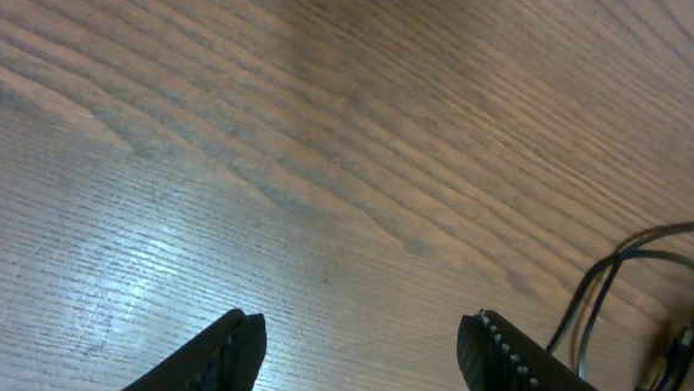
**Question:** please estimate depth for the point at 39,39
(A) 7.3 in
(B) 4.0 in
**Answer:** (A) 7.3 in

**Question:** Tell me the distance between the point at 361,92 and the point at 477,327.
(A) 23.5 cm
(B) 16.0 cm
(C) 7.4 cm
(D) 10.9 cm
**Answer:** (B) 16.0 cm

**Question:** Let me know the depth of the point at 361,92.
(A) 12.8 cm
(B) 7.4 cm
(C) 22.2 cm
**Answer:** (C) 22.2 cm

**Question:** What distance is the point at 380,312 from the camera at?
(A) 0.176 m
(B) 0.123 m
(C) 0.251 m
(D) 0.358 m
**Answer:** (C) 0.251 m

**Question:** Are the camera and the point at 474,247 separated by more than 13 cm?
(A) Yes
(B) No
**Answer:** (A) Yes

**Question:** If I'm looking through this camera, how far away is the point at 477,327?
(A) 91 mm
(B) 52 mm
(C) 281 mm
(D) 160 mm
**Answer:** (A) 91 mm

